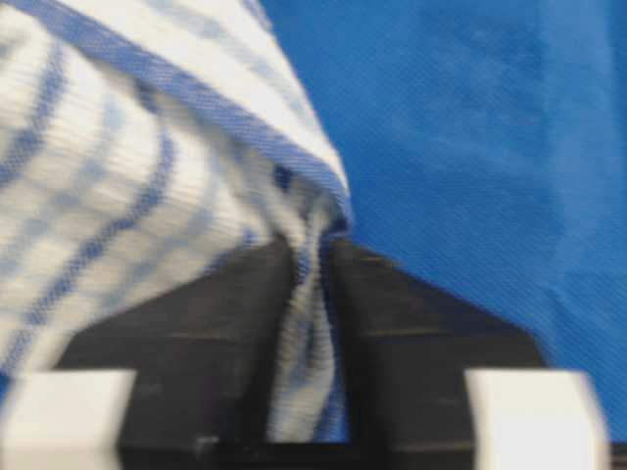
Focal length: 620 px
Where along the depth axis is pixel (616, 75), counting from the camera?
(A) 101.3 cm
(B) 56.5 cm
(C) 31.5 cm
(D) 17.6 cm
D
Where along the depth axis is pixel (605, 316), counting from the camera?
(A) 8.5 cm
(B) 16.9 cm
B
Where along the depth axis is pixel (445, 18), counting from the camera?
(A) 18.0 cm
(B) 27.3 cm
A
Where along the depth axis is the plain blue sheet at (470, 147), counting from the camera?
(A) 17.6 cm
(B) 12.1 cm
A
